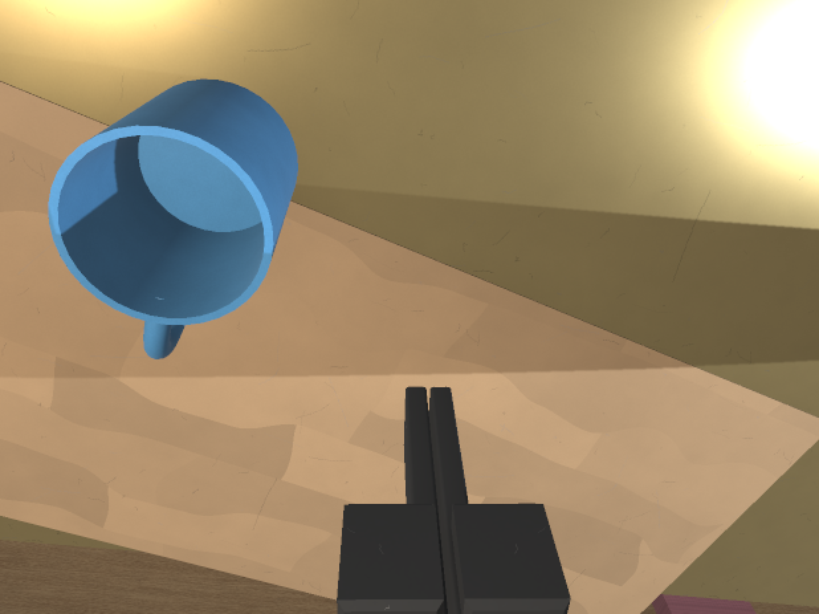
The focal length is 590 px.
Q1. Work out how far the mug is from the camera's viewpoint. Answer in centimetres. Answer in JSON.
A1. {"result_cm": 27.3}

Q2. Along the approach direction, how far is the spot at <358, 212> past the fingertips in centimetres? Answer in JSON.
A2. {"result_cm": 16.1}

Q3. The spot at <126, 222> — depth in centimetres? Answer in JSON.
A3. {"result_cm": 24.0}

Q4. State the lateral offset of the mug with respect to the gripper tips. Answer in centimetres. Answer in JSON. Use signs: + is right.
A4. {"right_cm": -10.6}

